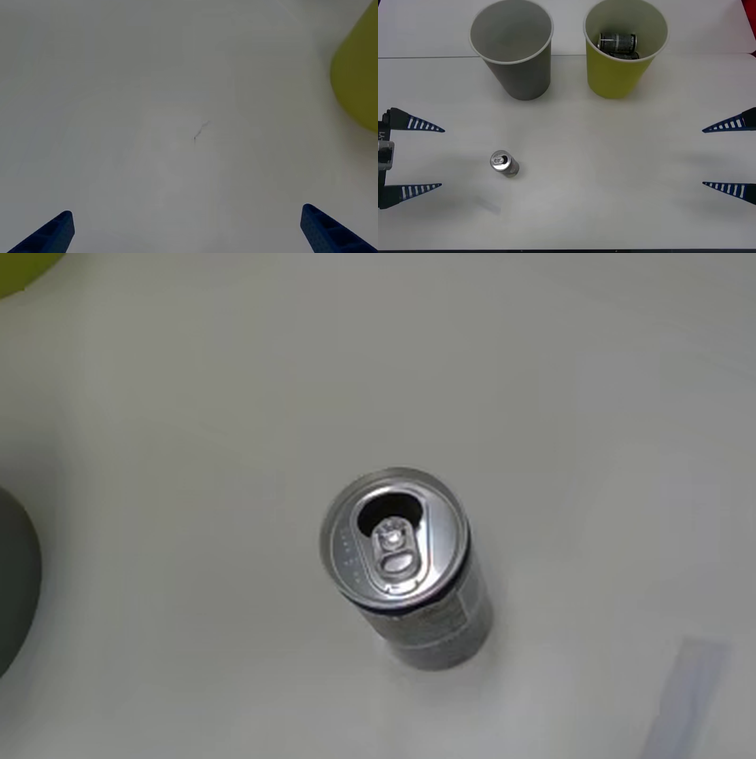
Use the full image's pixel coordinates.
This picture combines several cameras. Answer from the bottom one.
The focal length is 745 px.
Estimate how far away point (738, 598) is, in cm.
32.6
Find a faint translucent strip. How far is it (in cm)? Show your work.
Location: (689, 716)
Edge pixels: (652, 719), (696, 736)
Size in the image = sqrt((696 - 652)**2 + (736 - 719)**2) = 47 px
Actual size ~ 1.9 cm
Depth = focal length * actual size / size in the image = 745 * 1.9 / 47 = 30.1 cm
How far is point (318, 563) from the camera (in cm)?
37.3
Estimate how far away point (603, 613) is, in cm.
33.6
